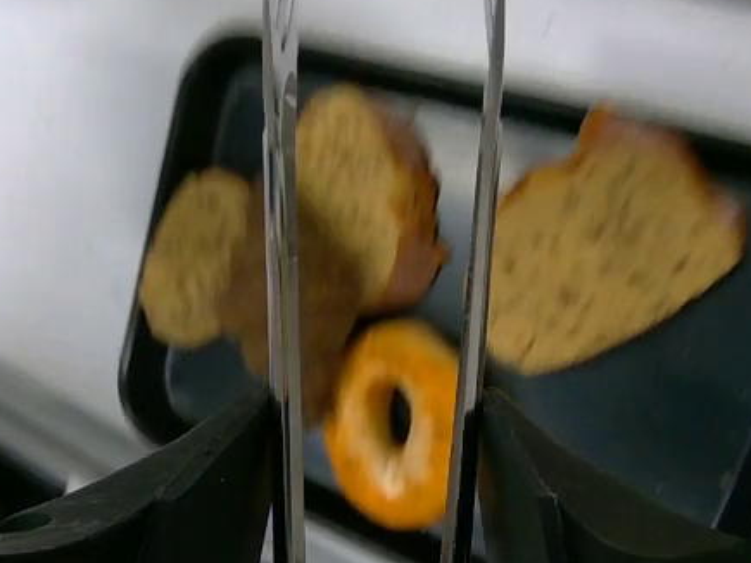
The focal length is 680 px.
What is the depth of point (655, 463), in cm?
31.3
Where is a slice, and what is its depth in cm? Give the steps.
Position in the image: (615, 234)
Opposite edges: (489, 341), (696, 161)
Size in the image = sqrt((696 - 489)^2 + (341 - 161)^2) = 274 px
True size: about 11.5 cm
Depth = focal length * true size / size in the image = 680 * 11.5 / 274 = 28.5 cm
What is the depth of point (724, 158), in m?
0.285
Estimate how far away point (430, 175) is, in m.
0.337
